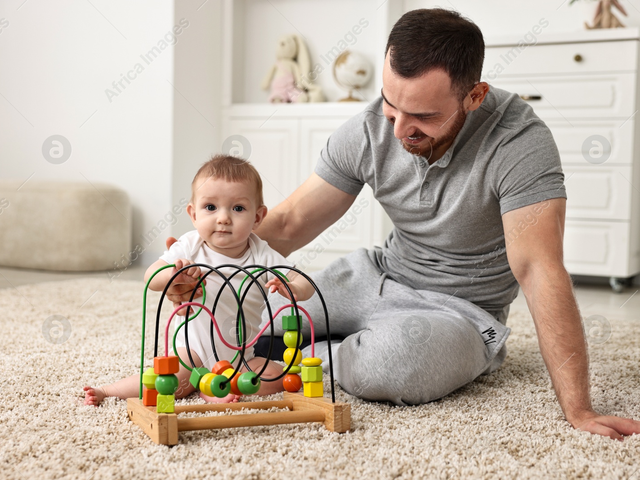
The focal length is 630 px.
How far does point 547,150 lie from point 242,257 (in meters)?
0.54

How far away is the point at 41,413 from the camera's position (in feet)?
3.04

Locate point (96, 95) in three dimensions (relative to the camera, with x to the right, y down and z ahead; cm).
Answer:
(-104, -68, 293)

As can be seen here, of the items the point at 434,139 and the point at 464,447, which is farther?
the point at 434,139

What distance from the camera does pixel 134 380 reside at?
103cm

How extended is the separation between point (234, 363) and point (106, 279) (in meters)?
1.49

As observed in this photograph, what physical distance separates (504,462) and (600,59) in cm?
196

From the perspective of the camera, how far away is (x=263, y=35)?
10.5 feet

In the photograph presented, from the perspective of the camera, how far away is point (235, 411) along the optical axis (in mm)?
911

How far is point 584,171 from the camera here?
91.5 inches

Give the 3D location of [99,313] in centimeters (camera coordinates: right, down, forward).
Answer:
(-61, 20, 174)

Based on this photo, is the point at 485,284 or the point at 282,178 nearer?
the point at 485,284

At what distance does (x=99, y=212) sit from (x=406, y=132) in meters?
1.98

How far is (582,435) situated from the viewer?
2.78ft

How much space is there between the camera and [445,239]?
1.15 meters

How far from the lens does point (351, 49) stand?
3.05 meters

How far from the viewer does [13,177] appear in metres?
3.18

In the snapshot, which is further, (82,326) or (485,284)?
(82,326)

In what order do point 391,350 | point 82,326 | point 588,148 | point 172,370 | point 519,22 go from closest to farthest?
point 172,370 < point 391,350 < point 82,326 < point 588,148 < point 519,22

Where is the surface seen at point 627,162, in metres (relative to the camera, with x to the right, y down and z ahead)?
(1.13, -0.29, 2.29)

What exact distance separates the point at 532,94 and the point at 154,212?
170cm

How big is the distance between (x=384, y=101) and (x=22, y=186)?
221cm

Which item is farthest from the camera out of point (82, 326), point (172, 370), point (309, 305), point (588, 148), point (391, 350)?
point (588, 148)
